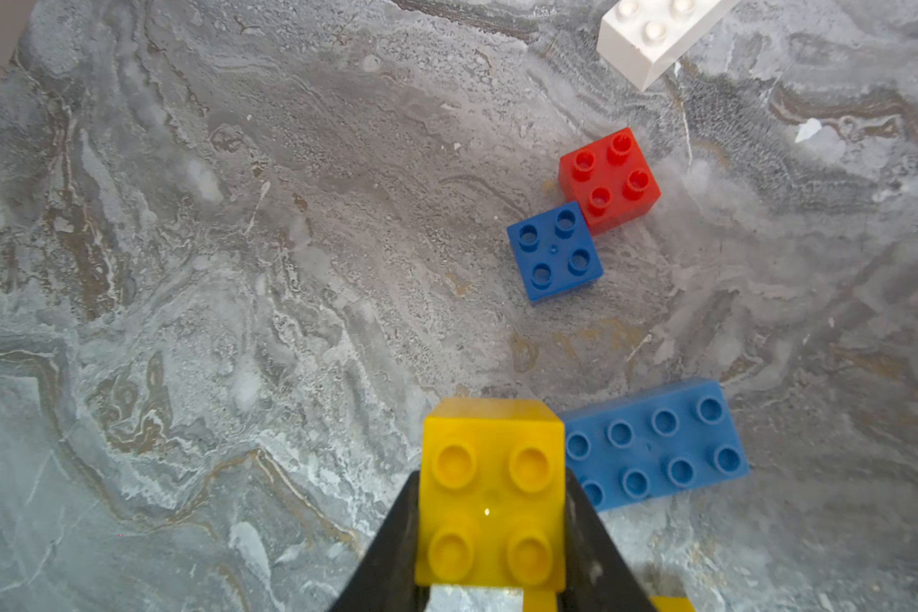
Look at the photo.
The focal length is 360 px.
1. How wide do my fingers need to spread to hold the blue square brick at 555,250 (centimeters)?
Around 3.3 centimeters across.
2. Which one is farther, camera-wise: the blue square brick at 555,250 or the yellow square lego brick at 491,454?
The blue square brick is the more distant one.
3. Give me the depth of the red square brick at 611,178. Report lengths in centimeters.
Close to 15.2 centimeters.
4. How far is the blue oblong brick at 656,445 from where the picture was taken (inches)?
Roughly 5.3 inches.
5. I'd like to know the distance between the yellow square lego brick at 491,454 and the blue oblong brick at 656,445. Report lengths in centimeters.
My estimate is 8.6 centimeters.
